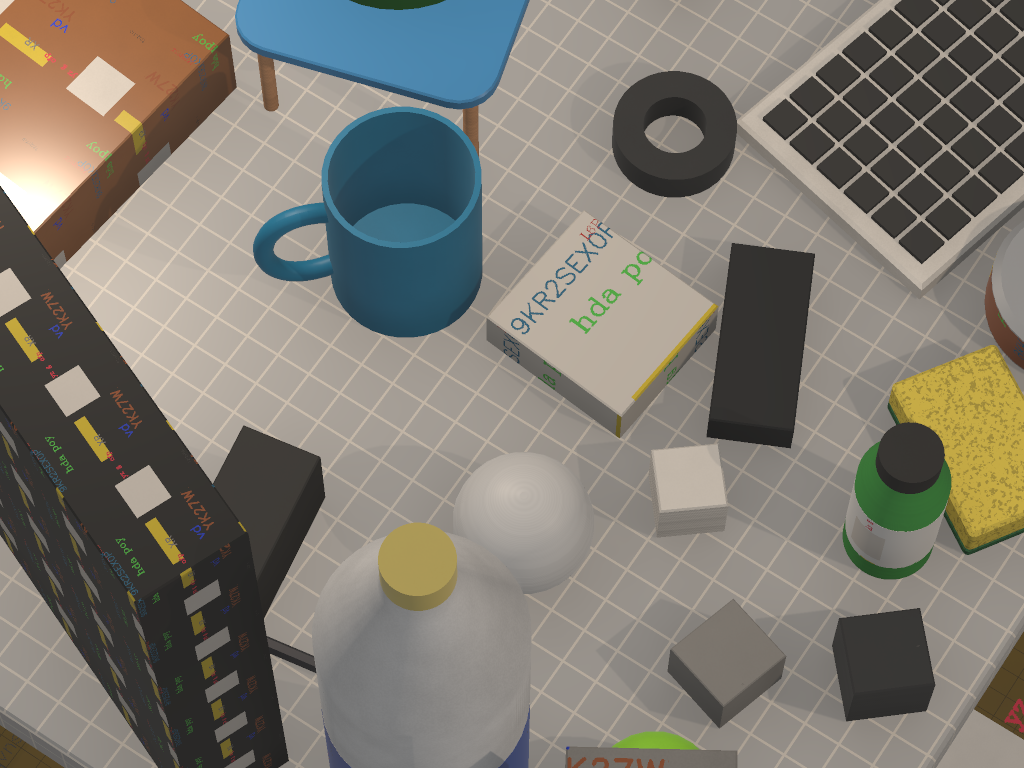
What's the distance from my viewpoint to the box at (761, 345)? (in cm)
Roughly 164 cm.

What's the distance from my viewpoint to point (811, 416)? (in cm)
Roughly 165 cm.

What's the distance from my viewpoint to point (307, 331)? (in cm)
Roughly 167 cm.

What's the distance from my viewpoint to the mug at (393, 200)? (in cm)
Roughly 169 cm.

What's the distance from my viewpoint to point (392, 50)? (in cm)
Roughly 164 cm.

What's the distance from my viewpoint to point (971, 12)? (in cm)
Roughly 173 cm.

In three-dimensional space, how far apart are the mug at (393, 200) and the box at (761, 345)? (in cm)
About 20 cm apart.

